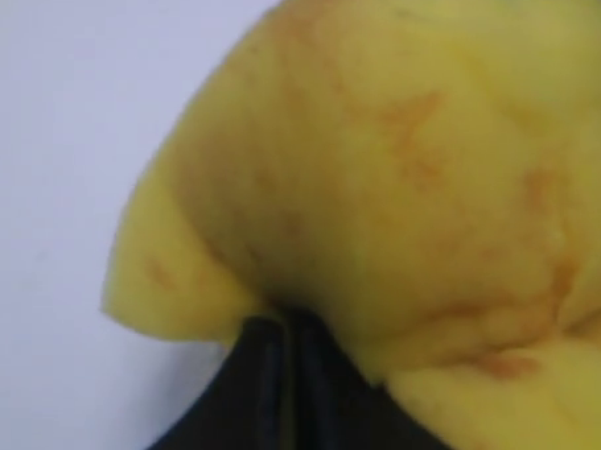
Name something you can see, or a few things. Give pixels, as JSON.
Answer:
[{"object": "sponge", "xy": [431, 185]}]

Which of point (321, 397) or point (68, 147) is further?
point (68, 147)

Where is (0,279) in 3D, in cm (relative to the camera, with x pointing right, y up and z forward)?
(-8.5, -1.5, 18.3)

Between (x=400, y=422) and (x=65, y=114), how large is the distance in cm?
15.4

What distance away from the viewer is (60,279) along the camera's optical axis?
176mm

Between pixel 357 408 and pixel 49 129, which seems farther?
pixel 49 129

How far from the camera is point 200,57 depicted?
0.606 feet

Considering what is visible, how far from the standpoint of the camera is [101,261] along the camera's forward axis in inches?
6.82

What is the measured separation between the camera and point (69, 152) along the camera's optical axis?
190mm

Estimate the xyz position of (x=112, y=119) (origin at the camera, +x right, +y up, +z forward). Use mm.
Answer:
(-55, 31, 189)

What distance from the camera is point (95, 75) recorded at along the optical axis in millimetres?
197

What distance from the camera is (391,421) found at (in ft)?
0.27

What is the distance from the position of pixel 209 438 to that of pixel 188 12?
148 millimetres

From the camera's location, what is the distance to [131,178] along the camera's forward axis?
0.18m

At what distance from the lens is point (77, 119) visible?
0.635ft

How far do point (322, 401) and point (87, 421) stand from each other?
9.4cm

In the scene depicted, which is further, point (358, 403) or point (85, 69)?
point (85, 69)
